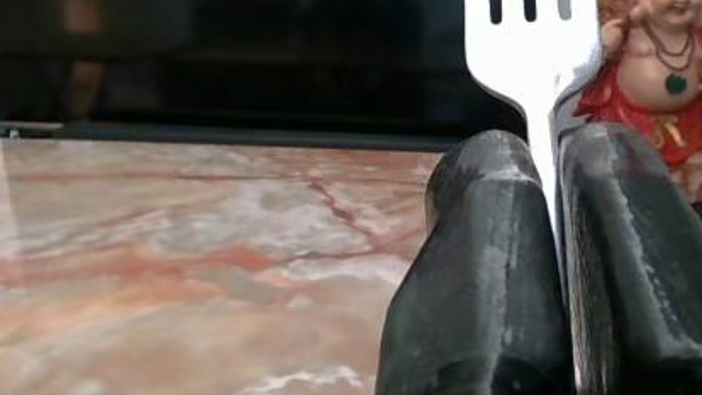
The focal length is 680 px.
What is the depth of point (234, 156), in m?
0.904
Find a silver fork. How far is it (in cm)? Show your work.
Location: (536, 61)
Edge pixels: (464, 46), (598, 34)
Span in the image = √((598 - 464)² + (46 - 34)²) = 135 px
True span ≈ 2.3 cm
Distance = focal length · true span / span in the image = 680 · 2.3 / 135 = 11.6 cm
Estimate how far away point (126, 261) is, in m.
0.568
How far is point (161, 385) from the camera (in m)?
0.407
